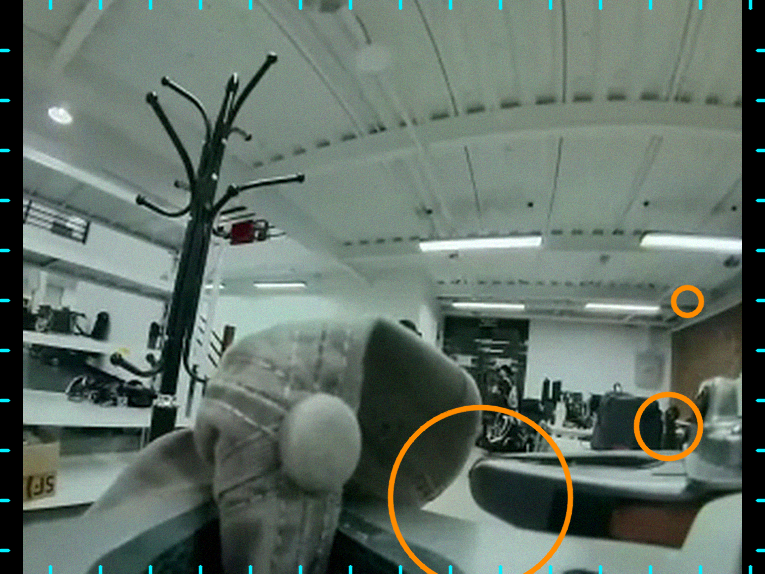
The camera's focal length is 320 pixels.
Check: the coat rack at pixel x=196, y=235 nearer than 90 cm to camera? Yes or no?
Yes

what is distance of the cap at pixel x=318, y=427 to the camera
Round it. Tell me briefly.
That's 7 cm.

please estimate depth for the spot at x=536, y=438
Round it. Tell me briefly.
It's roughly 424 cm from the lens.

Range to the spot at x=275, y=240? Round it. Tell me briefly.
That's 492 cm.

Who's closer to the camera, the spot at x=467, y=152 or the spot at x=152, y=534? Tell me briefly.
Looks like the spot at x=152, y=534.

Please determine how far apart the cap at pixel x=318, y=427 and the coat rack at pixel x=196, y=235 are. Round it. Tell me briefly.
Just about 58 cm.

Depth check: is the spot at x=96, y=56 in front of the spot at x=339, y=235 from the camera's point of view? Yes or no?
Yes

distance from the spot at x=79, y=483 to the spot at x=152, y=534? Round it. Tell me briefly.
They're about 201 cm apart.

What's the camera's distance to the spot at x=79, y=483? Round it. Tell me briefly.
98 cm from the camera.

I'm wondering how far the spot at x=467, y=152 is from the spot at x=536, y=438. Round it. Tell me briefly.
Best guess: 371 cm.

